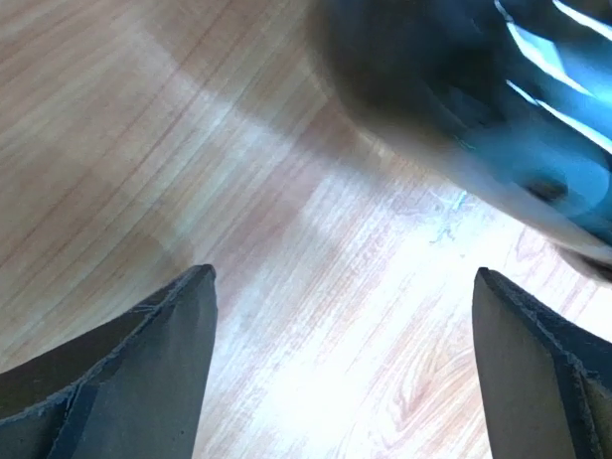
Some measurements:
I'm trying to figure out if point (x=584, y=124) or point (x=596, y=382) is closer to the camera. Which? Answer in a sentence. The nearer one is point (x=596, y=382).
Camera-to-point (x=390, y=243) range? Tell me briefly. Roughly 18.8 cm from the viewpoint.
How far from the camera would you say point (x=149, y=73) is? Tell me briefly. Close to 13.6 cm.
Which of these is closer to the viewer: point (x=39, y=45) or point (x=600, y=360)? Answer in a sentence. It looks like point (x=600, y=360) is nearer.
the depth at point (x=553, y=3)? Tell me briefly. Estimated at 10.5 cm.
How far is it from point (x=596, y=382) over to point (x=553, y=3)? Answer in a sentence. My estimate is 6.3 cm.
